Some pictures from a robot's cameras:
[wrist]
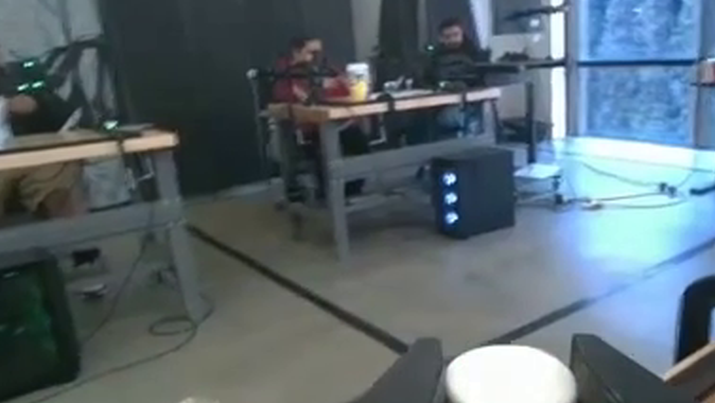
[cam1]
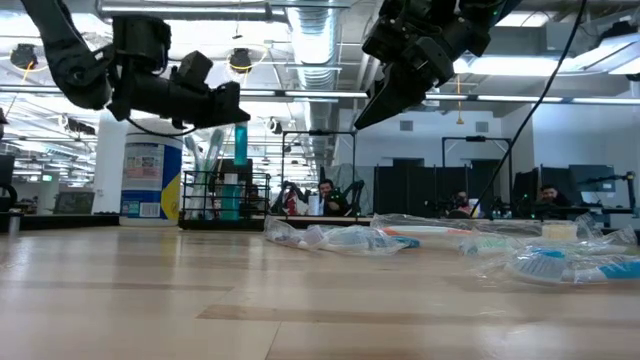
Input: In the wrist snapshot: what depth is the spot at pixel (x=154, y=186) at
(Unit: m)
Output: 3.0
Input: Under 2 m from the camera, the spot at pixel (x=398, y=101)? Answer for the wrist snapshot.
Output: no
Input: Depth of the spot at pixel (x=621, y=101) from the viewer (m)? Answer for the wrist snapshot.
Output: 5.1
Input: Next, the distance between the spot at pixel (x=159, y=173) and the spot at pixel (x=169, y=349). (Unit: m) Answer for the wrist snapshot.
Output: 0.8
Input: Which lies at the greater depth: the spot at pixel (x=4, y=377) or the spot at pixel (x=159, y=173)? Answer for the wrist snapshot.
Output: spot at pixel (x=159, y=173)
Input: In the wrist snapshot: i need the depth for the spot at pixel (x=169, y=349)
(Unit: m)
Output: 2.7
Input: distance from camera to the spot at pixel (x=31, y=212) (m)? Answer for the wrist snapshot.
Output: 2.8
